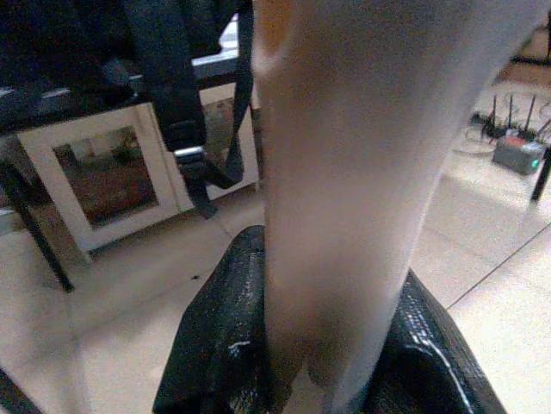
how far away is the surface at (529,266) from the camera in this shot
I need it in m. Roughly is fine. Close to 0.95 meters.
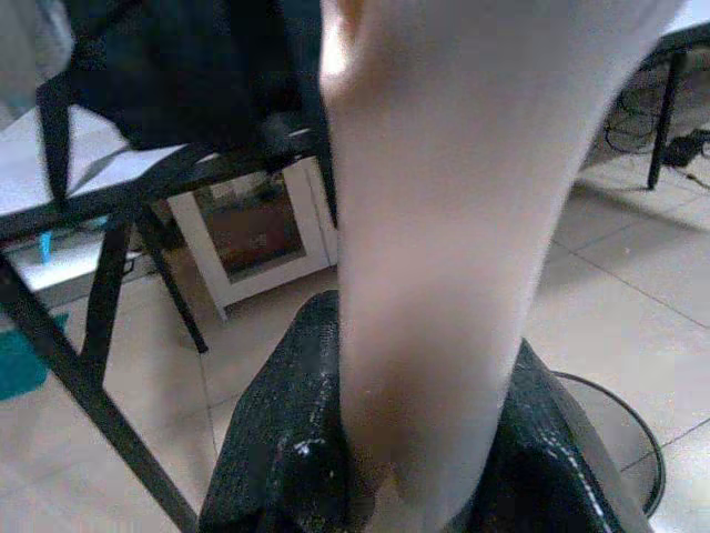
how far away is the surface at (227,52) from the camera in this shot
I need it in m. Roughly is fine. Close to 0.27 meters.
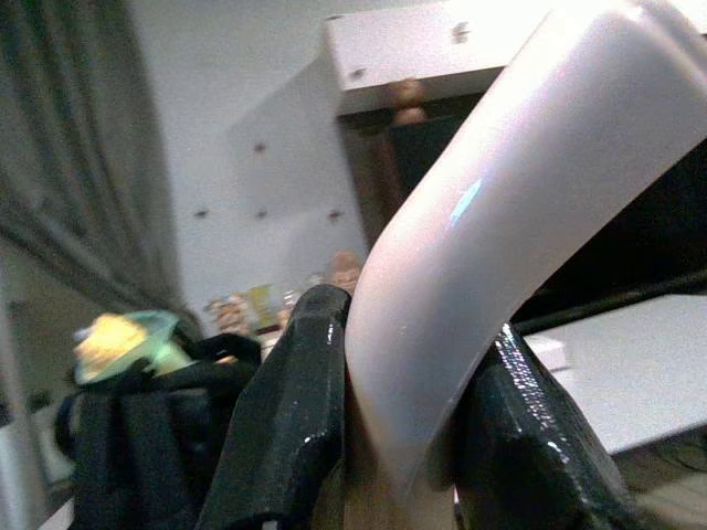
how far away is the surface at (555,212) from the camera in this shot
I need it in m. Roughly is fine. Close to 0.06 meters.
